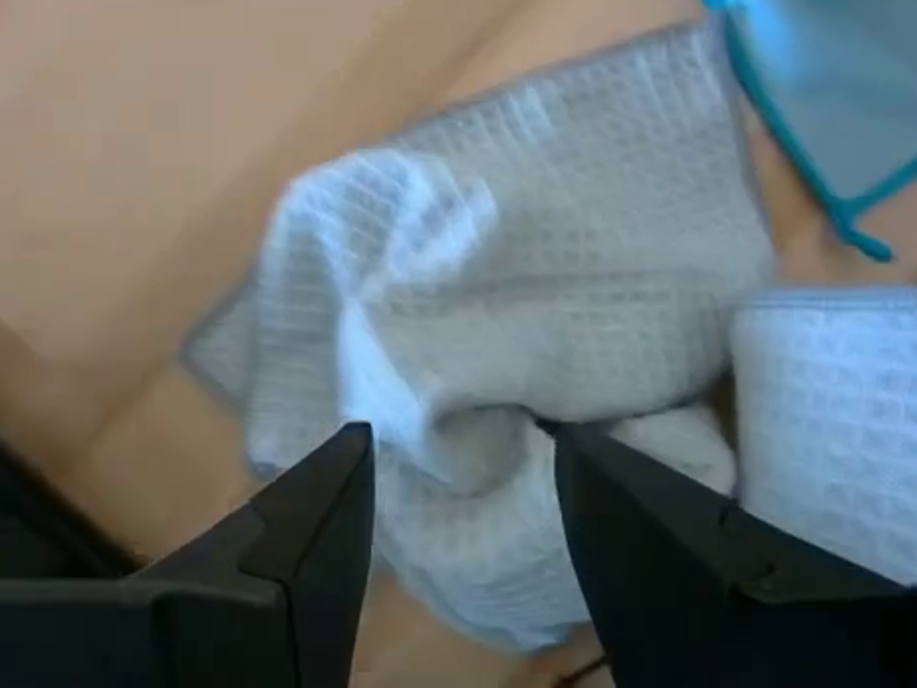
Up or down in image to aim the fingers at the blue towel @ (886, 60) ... up
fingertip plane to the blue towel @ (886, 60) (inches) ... 6.9
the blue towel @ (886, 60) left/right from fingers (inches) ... right by 6.9
